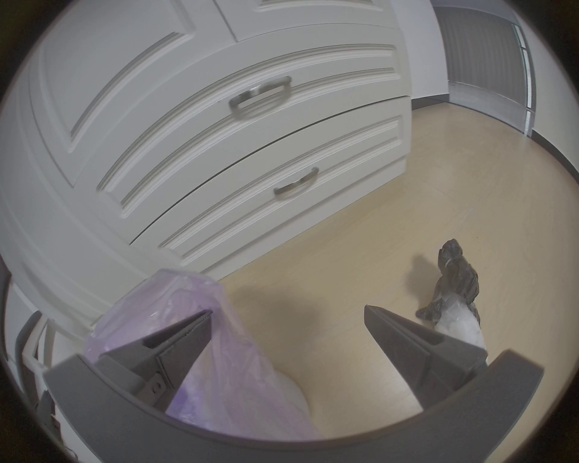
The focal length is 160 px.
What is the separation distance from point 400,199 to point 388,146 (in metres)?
0.159

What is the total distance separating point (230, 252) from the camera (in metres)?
0.384

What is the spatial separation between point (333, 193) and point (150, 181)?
404 millimetres

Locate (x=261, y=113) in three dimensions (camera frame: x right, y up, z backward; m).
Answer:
(-0.046, 0.199, -0.221)

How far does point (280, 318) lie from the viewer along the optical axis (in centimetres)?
31.8

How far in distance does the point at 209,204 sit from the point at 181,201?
56mm

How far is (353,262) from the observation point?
341mm

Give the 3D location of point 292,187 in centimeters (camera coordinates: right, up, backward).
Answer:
(0.6, 9.6, -32.6)

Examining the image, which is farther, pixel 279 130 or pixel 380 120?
pixel 380 120

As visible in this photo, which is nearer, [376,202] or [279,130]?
[279,130]

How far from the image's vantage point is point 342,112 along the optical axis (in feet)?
0.864

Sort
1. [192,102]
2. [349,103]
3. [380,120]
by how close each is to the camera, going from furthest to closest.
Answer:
[380,120]
[349,103]
[192,102]

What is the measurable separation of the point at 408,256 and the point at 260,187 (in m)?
0.361

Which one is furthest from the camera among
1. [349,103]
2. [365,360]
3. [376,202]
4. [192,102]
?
[376,202]

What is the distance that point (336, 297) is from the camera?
0.306m

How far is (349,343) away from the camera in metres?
0.240

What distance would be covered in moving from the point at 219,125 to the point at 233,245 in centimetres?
26.5

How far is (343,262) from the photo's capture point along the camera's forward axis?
1.153 ft

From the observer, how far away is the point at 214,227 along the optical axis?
0.325 meters

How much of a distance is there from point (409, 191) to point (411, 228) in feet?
0.502

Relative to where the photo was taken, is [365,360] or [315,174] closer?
[365,360]

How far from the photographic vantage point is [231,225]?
34.1 centimetres

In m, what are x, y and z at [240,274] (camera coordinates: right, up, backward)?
(-0.144, -0.124, -0.435)
